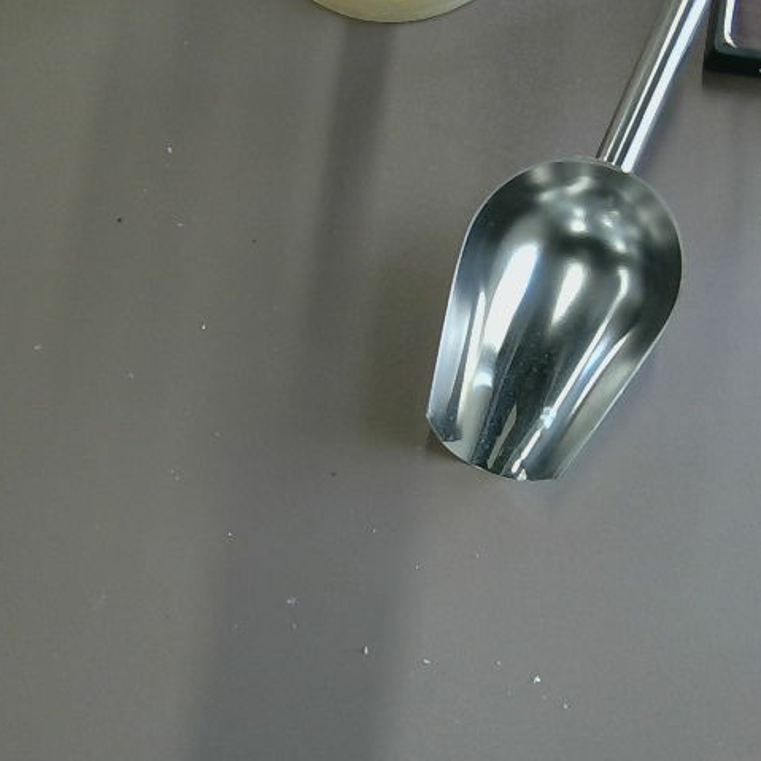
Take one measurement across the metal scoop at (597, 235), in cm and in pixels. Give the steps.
True span ≈ 9.3 cm
Edges: (483, 205), (681, 258)
Span in pixels = √((681 − 483)² + (258 − 205)²) = 205 px
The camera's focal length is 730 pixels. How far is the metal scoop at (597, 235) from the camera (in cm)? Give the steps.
Depth = focal length × true span / span in pixels = 730 × 9.3 / 205 = 33.1 cm
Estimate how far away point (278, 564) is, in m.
0.354
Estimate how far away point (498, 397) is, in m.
0.349
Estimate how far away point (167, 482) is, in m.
0.359
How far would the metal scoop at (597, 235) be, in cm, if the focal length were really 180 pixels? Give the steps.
Depth = focal length × true span / span in pixels = 180 × 9.3 / 205 = 8.2 cm
